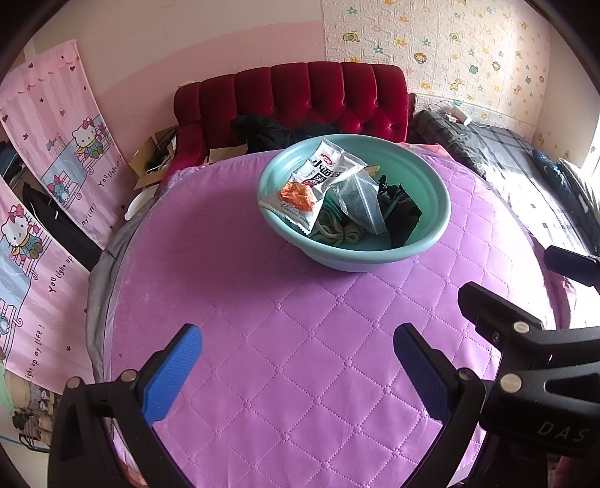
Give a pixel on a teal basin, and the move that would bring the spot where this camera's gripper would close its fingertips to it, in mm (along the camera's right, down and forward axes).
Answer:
[428,195], offset (199, -131, 166)

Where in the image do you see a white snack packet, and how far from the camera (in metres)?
(314,184), 0.269 metres

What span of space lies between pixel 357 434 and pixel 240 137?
117.4cm

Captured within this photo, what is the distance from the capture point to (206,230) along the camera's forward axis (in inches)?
15.21

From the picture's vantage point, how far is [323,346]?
269 millimetres

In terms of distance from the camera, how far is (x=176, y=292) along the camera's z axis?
1.056 ft

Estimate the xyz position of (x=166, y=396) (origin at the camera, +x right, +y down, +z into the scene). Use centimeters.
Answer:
(-5.3, 5.5, 7.1)

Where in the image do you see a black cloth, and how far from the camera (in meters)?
(401,217), 0.292 meters

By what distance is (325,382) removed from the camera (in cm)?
24.5

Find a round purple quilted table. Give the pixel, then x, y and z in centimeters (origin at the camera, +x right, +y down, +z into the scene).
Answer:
[300,337], at (0.5, 9.7, 27.8)

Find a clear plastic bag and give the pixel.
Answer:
[359,202]

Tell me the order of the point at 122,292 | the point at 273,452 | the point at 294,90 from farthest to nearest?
the point at 294,90, the point at 122,292, the point at 273,452

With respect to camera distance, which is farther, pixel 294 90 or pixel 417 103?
pixel 417 103

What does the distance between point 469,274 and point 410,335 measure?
292mm

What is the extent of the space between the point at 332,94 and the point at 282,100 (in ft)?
0.836

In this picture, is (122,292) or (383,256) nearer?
(383,256)

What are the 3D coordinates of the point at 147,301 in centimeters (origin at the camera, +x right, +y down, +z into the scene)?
(-23.9, 6.8, 31.3)

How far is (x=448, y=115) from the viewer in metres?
0.987

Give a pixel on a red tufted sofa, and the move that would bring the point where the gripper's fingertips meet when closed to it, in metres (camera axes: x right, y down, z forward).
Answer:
(300, 97), offset (0.022, -0.831, 0.801)

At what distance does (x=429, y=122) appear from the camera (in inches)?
40.02

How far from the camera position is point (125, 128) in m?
1.005

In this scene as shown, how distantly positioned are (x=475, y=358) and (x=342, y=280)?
227 mm

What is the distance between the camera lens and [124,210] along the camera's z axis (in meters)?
1.178
